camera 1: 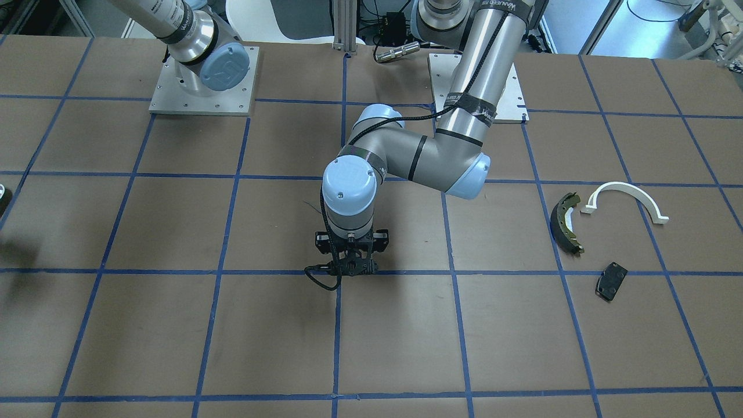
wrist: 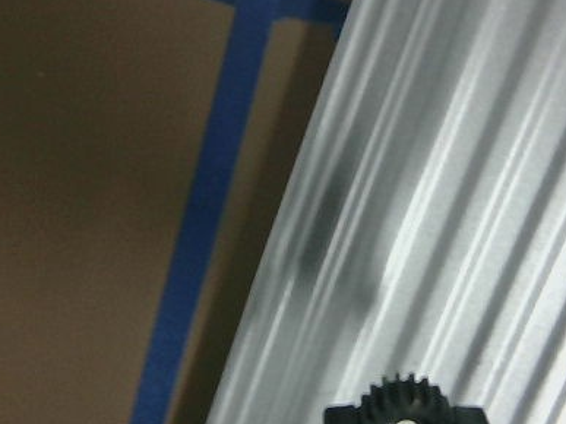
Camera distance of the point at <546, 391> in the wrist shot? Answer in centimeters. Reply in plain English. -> The estimated depth of the point at <546, 391> in the wrist shot from the camera is 18.7 cm.
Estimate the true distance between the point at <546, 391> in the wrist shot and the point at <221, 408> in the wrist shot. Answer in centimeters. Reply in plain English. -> The 3D distance between the point at <546, 391> in the wrist shot and the point at <221, 408> in the wrist shot comes to 9.2 cm.
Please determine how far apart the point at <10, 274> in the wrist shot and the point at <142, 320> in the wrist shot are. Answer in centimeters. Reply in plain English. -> Going straight from the point at <10, 274> in the wrist shot to the point at <142, 320> in the wrist shot covers 3.8 cm.
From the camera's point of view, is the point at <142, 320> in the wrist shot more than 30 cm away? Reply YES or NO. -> NO
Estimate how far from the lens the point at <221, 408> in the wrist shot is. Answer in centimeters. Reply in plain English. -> The depth at the point at <221, 408> in the wrist shot is 19.5 cm.
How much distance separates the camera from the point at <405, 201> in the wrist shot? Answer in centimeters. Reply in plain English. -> The camera sees the point at <405, 201> in the wrist shot at a depth of 17.8 cm.
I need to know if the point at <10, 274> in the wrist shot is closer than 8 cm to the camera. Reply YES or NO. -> NO
